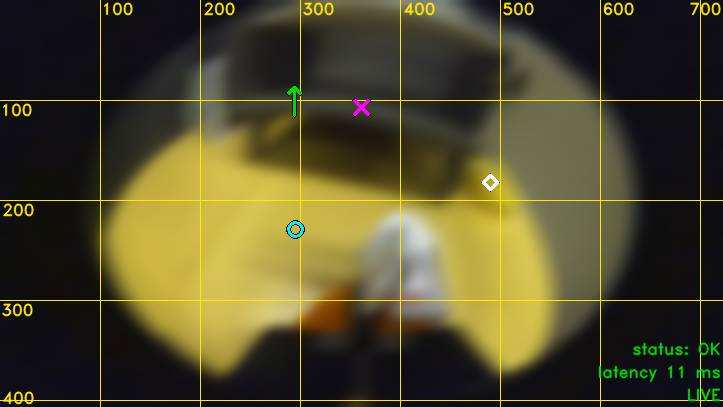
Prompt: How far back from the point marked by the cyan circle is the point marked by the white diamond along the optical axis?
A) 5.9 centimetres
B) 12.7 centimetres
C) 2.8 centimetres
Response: A)

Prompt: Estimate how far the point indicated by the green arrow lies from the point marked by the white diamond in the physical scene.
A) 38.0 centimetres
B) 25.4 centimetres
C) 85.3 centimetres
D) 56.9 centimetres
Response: A)

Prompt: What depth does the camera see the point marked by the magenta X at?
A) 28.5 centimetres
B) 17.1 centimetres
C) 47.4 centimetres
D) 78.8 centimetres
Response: B)

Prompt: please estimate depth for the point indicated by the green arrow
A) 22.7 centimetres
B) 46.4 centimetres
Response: A)

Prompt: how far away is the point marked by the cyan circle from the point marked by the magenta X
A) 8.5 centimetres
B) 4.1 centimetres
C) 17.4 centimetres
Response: C)

